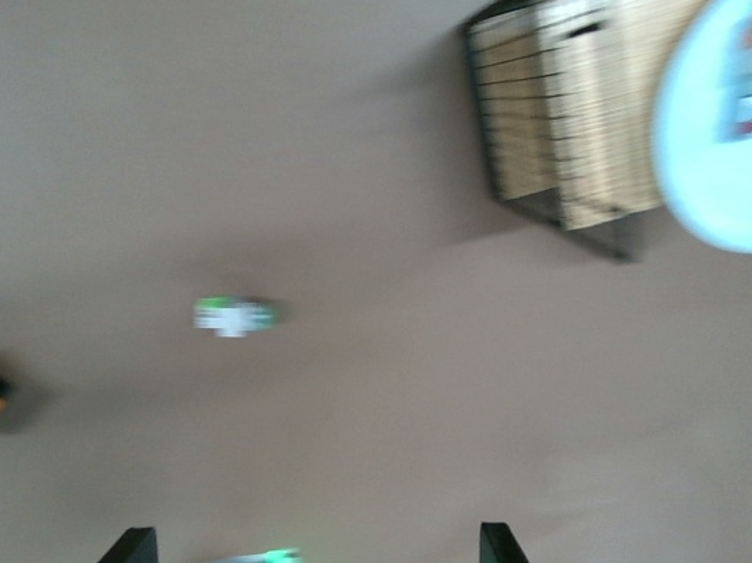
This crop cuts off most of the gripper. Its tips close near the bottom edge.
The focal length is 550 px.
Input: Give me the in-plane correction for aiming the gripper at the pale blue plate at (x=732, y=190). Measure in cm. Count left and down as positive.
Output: (-25.9, -13.8)
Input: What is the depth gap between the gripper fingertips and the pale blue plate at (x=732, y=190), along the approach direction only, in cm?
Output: 20.6
